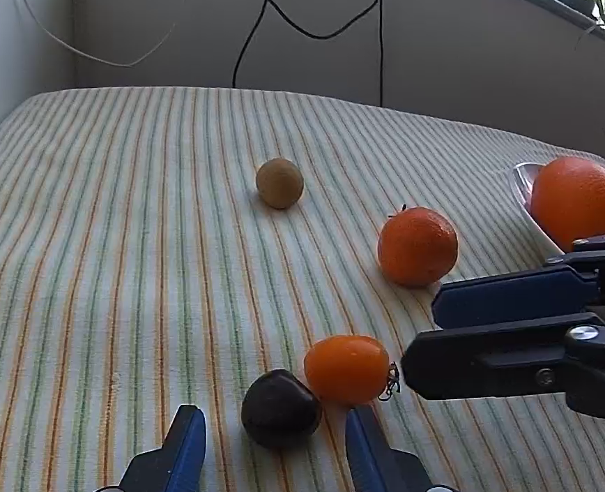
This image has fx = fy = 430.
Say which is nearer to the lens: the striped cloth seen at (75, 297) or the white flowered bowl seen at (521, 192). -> the striped cloth
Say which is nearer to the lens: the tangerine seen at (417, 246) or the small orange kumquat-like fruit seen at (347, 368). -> the small orange kumquat-like fruit
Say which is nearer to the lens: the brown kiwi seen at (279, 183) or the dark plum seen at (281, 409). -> the dark plum
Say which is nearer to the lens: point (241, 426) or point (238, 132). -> point (241, 426)
